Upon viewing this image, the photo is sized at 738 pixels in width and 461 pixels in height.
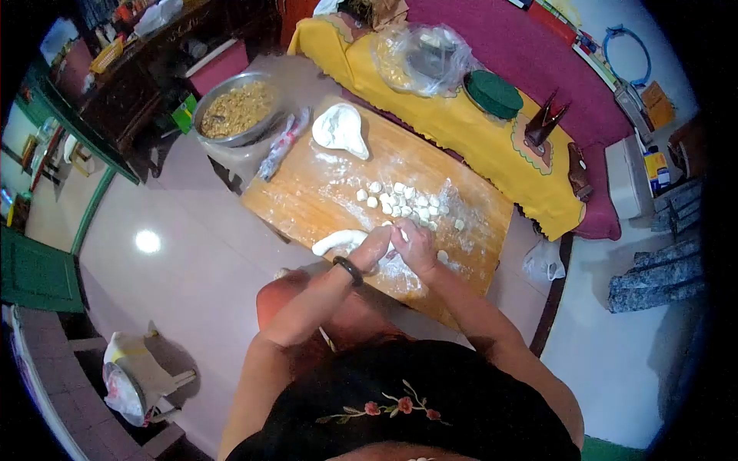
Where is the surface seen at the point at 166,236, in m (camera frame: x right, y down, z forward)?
(-1.037, 0.040, 1.004)

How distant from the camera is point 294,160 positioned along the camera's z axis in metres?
0.606

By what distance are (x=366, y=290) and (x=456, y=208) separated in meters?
0.331

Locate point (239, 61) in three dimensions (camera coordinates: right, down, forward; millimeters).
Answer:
(-792, -1142, 1171)

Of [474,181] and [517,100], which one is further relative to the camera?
[517,100]

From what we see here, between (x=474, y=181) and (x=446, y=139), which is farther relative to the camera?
(x=446, y=139)

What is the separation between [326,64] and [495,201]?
0.883 m

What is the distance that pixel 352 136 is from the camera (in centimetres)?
57.8

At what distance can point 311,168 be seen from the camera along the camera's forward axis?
60.6 cm

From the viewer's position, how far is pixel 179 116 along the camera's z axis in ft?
3.035

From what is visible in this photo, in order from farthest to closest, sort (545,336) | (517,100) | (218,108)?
(545,336)
(517,100)
(218,108)

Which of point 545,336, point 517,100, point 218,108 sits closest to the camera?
point 218,108

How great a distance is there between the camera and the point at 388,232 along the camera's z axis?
0.449 meters

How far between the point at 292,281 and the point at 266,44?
1562mm

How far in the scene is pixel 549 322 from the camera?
3.057 ft

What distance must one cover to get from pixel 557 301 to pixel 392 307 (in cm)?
121.0

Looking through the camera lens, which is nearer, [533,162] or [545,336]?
[533,162]

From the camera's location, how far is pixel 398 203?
58.1 cm

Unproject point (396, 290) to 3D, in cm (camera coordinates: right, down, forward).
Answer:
(9.6, 14.4, 54.5)

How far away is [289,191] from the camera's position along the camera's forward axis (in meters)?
0.586

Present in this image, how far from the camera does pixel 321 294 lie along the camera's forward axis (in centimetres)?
38.8

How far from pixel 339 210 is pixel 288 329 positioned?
32.2 centimetres

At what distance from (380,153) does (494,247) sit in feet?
1.380
